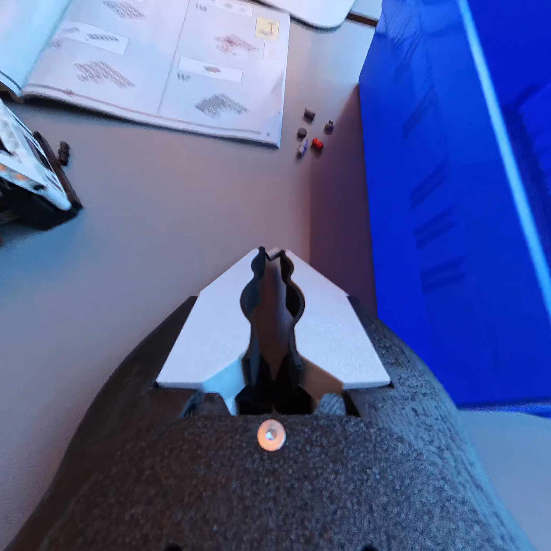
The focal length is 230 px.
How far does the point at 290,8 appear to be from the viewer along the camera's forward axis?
0.24 m

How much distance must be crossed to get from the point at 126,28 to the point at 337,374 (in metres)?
0.31

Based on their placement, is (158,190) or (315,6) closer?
(158,190)

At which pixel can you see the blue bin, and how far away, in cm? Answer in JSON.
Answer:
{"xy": [447, 208], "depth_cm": 9.7}

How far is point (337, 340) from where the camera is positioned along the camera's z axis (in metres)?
0.08

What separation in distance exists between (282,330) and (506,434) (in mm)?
160

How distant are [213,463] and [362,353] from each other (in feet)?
0.16

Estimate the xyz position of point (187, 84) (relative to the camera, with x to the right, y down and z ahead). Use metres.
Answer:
(-0.074, -0.162, 0.196)

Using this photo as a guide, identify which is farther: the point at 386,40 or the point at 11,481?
the point at 386,40

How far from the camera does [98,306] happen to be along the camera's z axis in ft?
0.46

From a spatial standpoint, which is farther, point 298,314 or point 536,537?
point 536,537

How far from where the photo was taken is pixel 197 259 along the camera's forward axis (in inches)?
6.17

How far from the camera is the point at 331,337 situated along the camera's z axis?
0.08 m

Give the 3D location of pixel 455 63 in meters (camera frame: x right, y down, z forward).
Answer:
(0.075, -0.088, 0.097)

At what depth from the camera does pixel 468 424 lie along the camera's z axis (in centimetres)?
14.9

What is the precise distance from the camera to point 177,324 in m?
0.08

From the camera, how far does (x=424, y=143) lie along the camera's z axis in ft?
0.38

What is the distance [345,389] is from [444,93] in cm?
13.1
